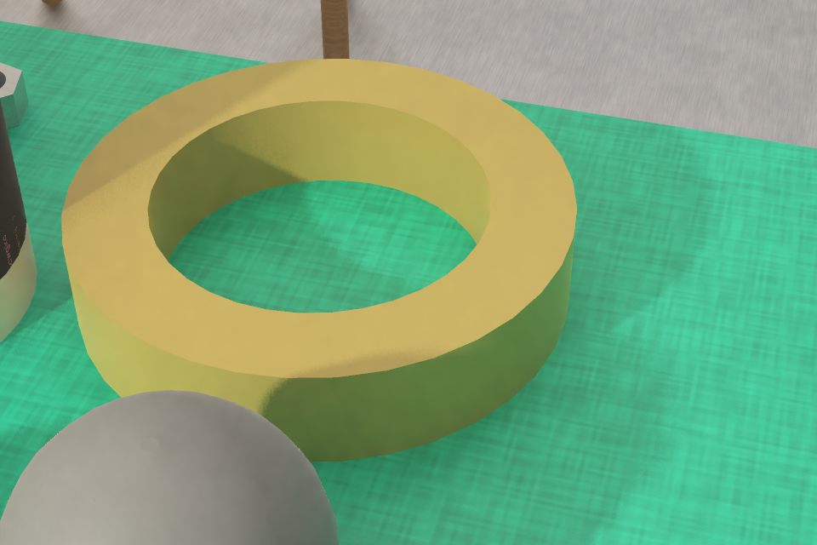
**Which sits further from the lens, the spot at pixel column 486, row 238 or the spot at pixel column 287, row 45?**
The spot at pixel column 287, row 45 is further away.

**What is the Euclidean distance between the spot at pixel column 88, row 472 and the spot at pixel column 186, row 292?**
roughly 8.3 cm

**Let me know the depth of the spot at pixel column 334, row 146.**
Roughly 36.8 cm from the viewpoint.

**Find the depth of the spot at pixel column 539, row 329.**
31.3 cm or so.

